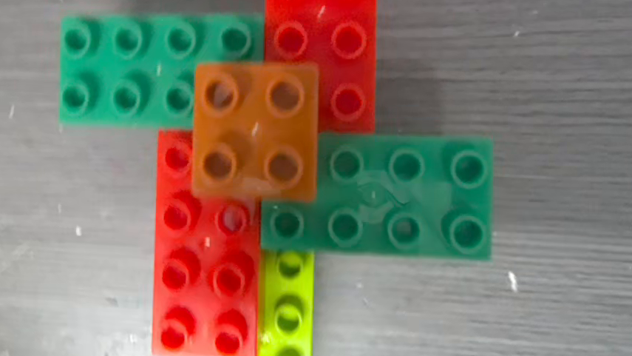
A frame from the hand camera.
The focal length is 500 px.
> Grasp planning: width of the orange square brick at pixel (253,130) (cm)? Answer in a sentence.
The orange square brick at pixel (253,130) is roughly 3.2cm across.
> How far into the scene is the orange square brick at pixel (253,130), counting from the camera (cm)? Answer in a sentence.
The orange square brick at pixel (253,130) lies at roughly 12.4cm from the camera.
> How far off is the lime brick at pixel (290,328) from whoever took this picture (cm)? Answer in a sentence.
The distance between the lens and the lime brick at pixel (290,328) is 15.7cm.
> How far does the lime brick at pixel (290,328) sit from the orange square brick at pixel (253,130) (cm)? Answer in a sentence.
Taking depth into account, the orange square brick at pixel (253,130) and the lime brick at pixel (290,328) are 6.9cm apart.
